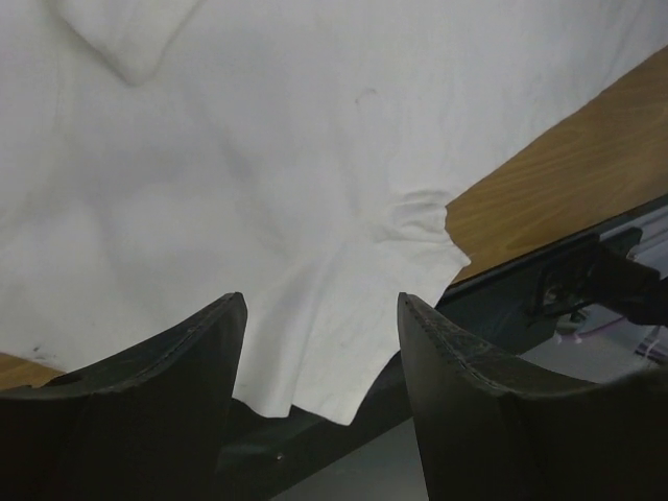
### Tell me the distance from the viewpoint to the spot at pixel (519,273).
The depth is 16.4in.

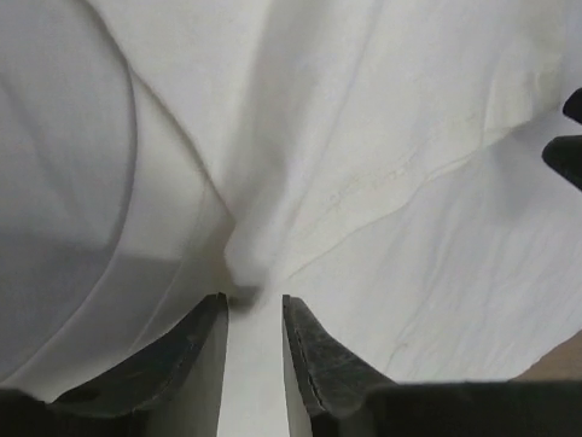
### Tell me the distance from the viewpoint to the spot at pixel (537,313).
The depth is 14.8in.

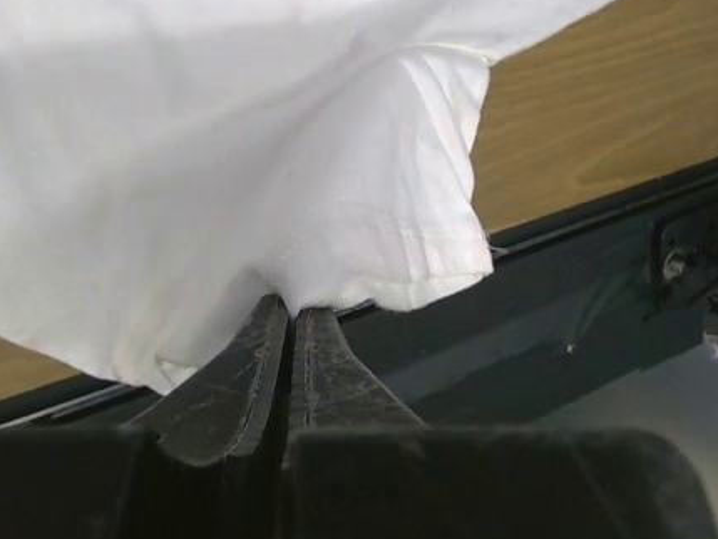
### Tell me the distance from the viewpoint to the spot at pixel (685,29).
The depth is 16.4in.

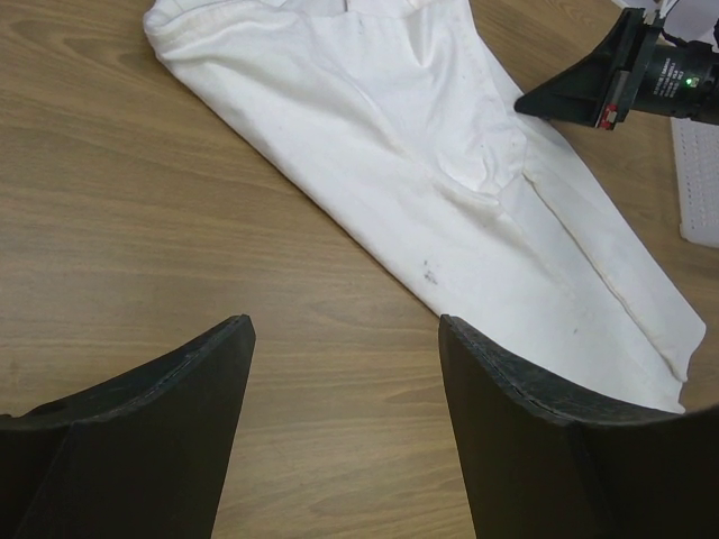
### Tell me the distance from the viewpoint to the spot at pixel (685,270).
The depth is 24.3in.

